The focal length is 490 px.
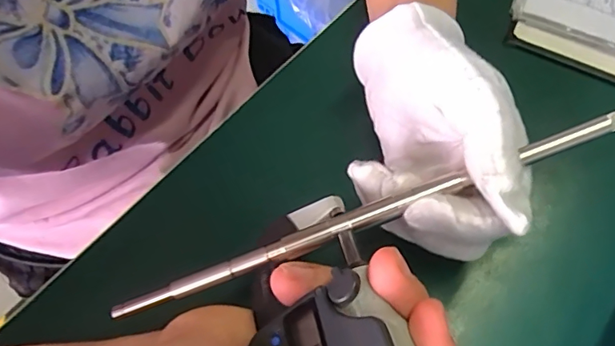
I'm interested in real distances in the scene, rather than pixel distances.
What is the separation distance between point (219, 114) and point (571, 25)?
0.848 feet

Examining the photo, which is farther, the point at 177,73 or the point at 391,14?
the point at 177,73

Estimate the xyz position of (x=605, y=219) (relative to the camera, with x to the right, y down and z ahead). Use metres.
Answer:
(0.166, 0.025, 0.249)

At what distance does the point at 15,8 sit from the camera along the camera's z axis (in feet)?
0.776

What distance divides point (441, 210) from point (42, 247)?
0.339 m

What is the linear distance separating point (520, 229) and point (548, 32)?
0.182 meters

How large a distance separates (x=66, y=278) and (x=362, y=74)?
179 millimetres

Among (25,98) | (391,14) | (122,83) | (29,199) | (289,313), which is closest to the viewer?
(289,313)

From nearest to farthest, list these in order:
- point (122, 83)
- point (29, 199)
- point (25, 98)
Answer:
point (25, 98) → point (122, 83) → point (29, 199)

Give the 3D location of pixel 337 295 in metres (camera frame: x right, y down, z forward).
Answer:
(0.011, 0.042, 0.166)

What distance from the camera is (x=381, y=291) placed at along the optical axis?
6.43 inches

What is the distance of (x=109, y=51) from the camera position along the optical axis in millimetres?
270

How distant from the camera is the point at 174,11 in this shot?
28.5cm

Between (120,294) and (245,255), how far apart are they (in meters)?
0.107

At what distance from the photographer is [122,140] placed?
346mm

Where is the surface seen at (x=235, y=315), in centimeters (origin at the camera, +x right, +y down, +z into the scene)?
(-2.6, 5.6, 19.6)

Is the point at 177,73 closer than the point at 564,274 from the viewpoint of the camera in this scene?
No

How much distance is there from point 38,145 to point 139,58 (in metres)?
0.066

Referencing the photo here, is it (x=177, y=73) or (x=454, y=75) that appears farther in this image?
(x=177, y=73)

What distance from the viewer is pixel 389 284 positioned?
162mm

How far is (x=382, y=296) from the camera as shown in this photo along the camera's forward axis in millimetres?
163

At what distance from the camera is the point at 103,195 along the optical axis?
0.387 m

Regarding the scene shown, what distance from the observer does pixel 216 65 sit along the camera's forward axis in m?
0.391
